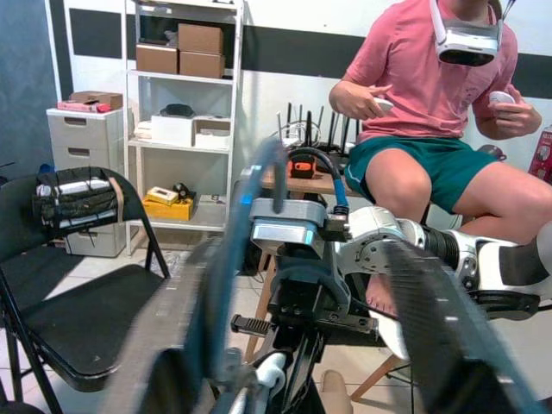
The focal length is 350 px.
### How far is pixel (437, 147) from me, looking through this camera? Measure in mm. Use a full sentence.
Pixel (437, 147) has a depth from the camera of 1008 millimeters.

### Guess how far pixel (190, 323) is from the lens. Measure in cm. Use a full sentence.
The estimated depth of pixel (190, 323) from the camera is 6.8 centimeters.

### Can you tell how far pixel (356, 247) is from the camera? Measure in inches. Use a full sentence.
Relative to the camera, pixel (356, 247) sits at a depth of 13.3 inches.

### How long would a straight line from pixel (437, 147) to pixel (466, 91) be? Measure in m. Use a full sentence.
The estimated distance from pixel (466, 91) to pixel (437, 147) is 0.177 meters.

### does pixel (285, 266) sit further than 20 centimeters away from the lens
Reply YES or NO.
YES

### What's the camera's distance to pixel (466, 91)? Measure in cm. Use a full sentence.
The z-distance from the camera to pixel (466, 91) is 99.2 centimeters.

